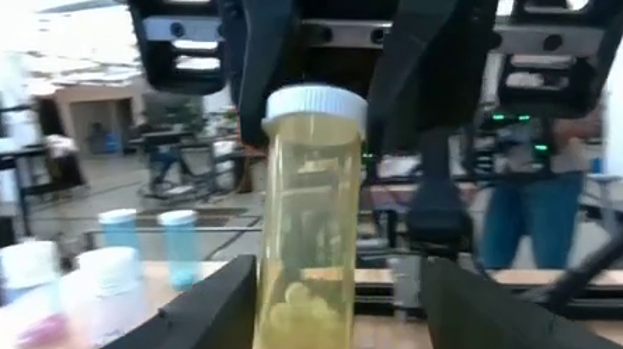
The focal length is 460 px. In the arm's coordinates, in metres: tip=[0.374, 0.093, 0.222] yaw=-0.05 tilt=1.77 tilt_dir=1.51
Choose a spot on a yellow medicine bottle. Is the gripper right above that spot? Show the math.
Yellow medicine bottle: pixel (305, 247)
Going straight down, the gripper lands at: (349, 279)
Gap right in the picture ~ -0.010 m
Gap up in the picture ~ -0.005 m, ignoring height (the point only appears above the landing spot because of the viewpoint)
Picture right, in the arm's axes = (cos(yaw), sin(yaw)) = (cos(-0.05), sin(-0.05)) = (0.999, -0.050)
Picture up, in the arm's axes = (-sin(yaw), cos(yaw)) = (0.050, 0.999)
Move = gap right * picture right + gap up * picture up = -0.010 * (0.999, -0.050) + (-0.005) * (0.050, 0.999) = (-0.010, -0.004) m
Target = tip + move = (0.374, 0.093) + (-0.010, -0.004) = (0.364, 0.089) m
Distance to move = sqrt((-0.010)**2 + (-0.004)**2) = 0.011 m
Lined up (within 0.02 m)? 0.011 < 0.02, so yes
